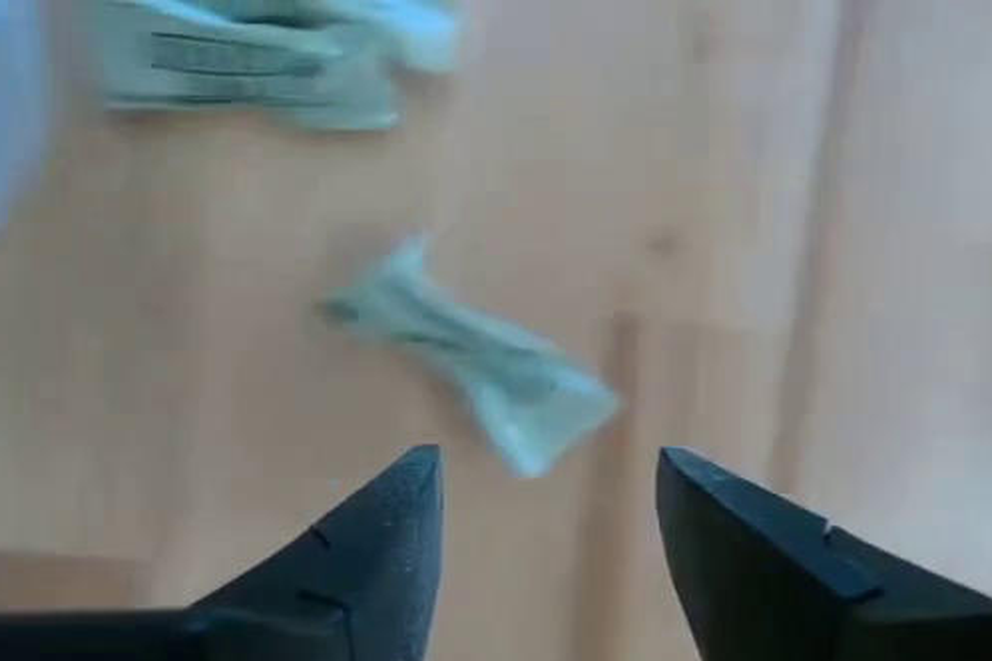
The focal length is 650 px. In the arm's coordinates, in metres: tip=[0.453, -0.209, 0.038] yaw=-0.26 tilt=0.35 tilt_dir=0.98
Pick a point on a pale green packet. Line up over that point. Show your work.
Pale green packet: at (540, 401)
Where the gripper would land: (522, 436)
Gap right in the image ≈ 0.004 m
Gap up in the image ≈ 0.008 m
Image right, in the arm's axes = (cos(yaw), sin(yaw)) = (cos(-0.26), sin(-0.26)) = (0.966, -0.257)
Image up, in the arm's axes = (-sin(yaw), cos(yaw)) = (0.257, 0.966)
Move = gap right * image right + gap up * image up = 0.004 * (0.966, -0.257) + 0.008 * (0.257, 0.966) = (0.006, 0.007) m
Target = tip + move = (0.453, -0.209) + (0.006, 0.007) = (0.459, -0.202) m
Distance to move = sqrt(0.006^2 + 0.007^2) = 0.009 m
Already lined up (within 0.02 m)? 0.009 < 0.02, so yes
